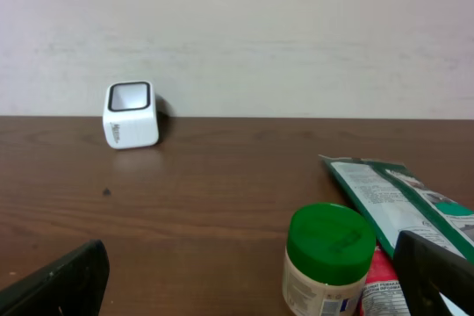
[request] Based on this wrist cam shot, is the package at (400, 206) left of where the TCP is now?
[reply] No
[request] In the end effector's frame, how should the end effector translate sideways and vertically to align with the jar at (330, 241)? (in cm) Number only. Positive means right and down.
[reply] 6.2, 7.2
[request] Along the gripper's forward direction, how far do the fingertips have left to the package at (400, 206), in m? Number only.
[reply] 0.177
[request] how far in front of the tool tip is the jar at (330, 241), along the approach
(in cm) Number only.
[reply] 9.2
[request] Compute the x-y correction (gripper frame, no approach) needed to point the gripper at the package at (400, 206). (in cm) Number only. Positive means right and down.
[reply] 16.1, 9.9
